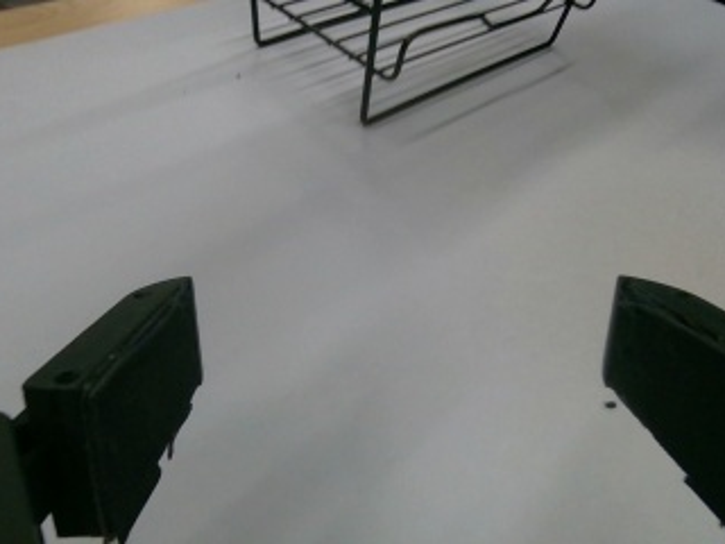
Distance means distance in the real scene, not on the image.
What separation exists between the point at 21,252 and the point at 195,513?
5.20 inches

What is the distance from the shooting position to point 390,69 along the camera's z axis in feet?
1.069

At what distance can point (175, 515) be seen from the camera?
14.5 centimetres

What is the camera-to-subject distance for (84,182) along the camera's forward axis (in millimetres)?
227

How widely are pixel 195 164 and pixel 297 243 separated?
7.3 centimetres

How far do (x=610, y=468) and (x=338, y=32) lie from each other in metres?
0.317

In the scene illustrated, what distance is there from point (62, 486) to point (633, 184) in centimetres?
29.6

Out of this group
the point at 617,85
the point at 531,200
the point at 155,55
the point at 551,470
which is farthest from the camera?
the point at 617,85

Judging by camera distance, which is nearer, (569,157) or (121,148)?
(121,148)

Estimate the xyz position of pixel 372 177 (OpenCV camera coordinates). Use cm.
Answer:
(0.5, -4.8, 25.4)

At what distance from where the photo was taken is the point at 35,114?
10.02 inches

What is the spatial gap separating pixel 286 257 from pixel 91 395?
15.4 cm

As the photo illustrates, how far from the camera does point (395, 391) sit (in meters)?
0.180

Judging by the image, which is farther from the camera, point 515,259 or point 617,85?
point 617,85

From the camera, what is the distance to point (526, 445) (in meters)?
0.173

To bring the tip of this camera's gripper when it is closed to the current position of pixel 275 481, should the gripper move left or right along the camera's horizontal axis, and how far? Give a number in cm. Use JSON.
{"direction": "left", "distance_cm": 3.4}

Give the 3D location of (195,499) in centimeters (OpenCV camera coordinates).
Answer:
(-5.1, 7.0, 14.8)

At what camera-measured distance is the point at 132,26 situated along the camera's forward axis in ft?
1.062

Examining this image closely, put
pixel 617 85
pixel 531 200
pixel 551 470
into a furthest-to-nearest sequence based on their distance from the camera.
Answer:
pixel 617 85 > pixel 531 200 > pixel 551 470

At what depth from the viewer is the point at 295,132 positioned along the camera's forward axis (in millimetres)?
271

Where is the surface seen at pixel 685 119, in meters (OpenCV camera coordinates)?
(0.214, -0.102, 0.330)

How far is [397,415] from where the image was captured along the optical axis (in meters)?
0.174

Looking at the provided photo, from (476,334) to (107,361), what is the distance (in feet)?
0.516

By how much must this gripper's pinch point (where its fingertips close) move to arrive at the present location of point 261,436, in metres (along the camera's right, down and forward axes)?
(-0.040, 0.047, 0.049)

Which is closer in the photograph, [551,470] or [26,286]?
[551,470]

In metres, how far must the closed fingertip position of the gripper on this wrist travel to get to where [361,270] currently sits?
0.100

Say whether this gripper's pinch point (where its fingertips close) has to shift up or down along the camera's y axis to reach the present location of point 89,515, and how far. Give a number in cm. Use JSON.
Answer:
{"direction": "down", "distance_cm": 2.5}
